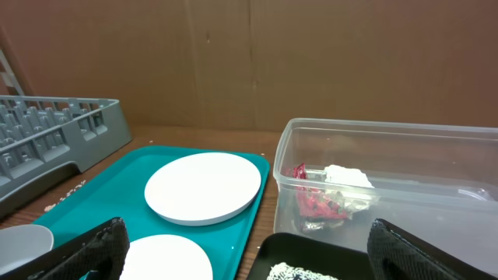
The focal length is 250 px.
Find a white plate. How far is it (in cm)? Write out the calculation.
Pixel: (201, 187)
Opposite edges: (145, 189), (258, 189)
Size in pixels = 258 - 145 = 113 px
Real size: about 17.9 cm
Depth = focal length * real size / size in pixels = 250 * 17.9 / 113 = 39.6 cm
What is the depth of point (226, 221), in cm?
35.5
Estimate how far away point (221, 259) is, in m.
0.30
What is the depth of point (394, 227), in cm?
8.3
